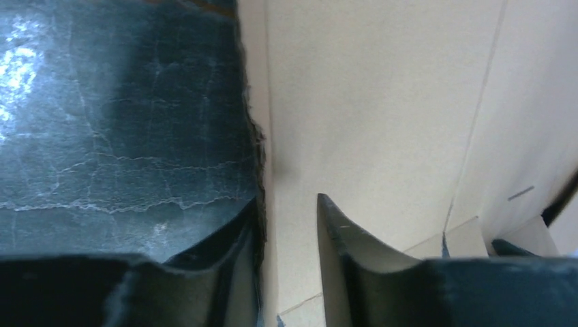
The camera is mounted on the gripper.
What is the range offset of the point at <410, 13> behind the point at <39, 43> (inches)?
2.7 in
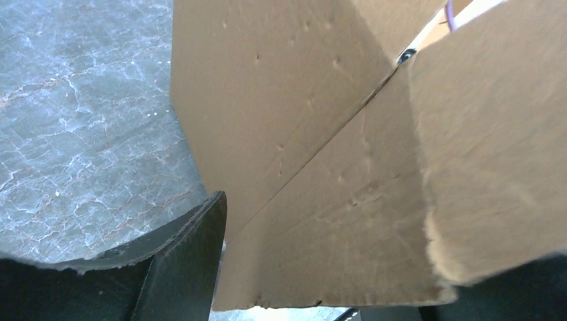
What is the range offset of the point at <115, 111> behind the point at <411, 39> (inches)?
9.0 in
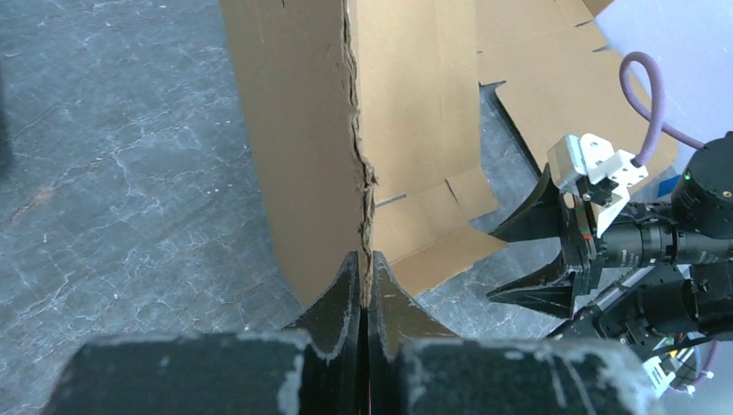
What is the range offset of the point at <688, 369> behind the point at <127, 329> (inches)?
7.5 in
